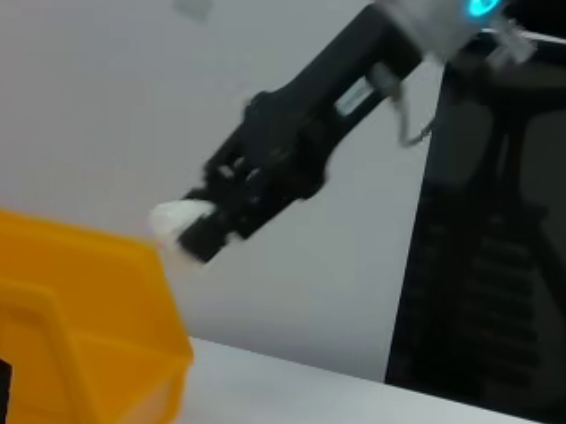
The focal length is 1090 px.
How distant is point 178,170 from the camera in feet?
2.845

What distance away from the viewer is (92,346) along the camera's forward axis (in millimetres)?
625

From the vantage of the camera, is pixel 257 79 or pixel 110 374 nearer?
pixel 110 374

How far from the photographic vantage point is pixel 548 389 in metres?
1.685

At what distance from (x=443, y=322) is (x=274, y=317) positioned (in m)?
0.900

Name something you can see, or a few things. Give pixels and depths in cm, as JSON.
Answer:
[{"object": "black office chair", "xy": [538, 245], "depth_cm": 171.1}]

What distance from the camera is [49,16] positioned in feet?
2.801

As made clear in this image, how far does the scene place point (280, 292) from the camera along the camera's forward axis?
0.877m

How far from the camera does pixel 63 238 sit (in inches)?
24.50

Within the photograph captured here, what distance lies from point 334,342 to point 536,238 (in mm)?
913

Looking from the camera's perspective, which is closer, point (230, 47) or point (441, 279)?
point (230, 47)

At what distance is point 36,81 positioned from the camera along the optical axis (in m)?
0.864

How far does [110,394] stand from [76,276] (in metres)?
0.071

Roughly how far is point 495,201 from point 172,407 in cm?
125.9

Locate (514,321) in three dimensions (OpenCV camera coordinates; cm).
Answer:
(35.4, 16.7, 169.2)

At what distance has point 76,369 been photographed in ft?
1.612

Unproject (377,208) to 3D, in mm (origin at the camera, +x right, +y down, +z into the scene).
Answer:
(73, -3, 856)

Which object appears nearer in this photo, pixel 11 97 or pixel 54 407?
pixel 54 407
